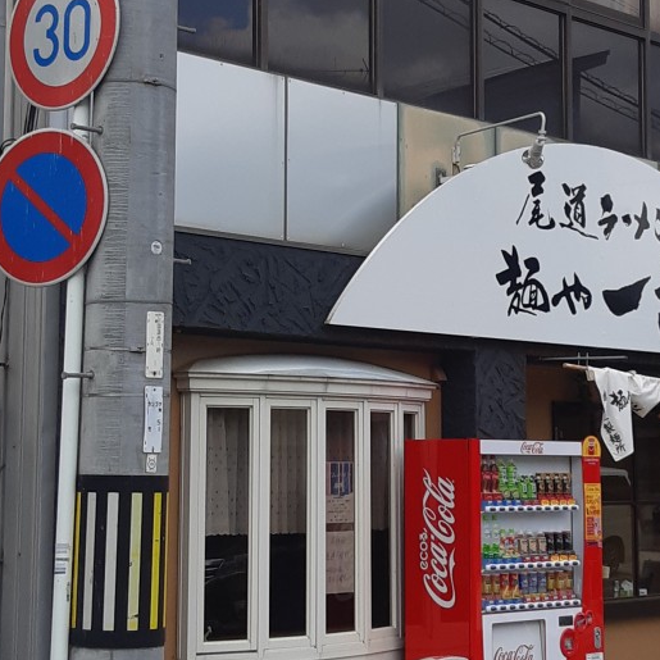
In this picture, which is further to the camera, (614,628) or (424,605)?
(614,628)

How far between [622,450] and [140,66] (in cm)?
662

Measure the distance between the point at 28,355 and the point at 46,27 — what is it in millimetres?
3121

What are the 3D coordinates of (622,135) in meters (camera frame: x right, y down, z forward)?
(2.40, -1.59, 12.85)

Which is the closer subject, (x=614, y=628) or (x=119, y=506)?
(x=119, y=506)

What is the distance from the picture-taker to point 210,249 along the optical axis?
940 cm

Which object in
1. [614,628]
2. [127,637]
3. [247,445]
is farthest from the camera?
[614,628]

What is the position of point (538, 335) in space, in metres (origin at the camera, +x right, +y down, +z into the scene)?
(1.48, 0.04, 11.23)

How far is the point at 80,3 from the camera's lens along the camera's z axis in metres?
5.88

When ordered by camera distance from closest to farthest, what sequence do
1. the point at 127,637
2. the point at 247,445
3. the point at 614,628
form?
the point at 127,637, the point at 247,445, the point at 614,628

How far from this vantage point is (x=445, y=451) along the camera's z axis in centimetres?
1009

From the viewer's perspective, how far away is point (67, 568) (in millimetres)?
5778

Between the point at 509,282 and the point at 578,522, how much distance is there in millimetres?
1694

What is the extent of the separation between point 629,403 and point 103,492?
654cm

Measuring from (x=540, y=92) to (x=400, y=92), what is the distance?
164cm

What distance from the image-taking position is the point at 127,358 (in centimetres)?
569

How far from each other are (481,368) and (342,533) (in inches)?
62.7

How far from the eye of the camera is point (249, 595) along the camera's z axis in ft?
31.7

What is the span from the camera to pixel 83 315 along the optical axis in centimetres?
579

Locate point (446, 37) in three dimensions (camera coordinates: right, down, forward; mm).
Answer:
(843, -2109, 11292)

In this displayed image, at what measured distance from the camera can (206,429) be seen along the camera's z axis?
9.58 metres

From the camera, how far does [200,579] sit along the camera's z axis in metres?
9.42

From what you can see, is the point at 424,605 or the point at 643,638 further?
the point at 643,638
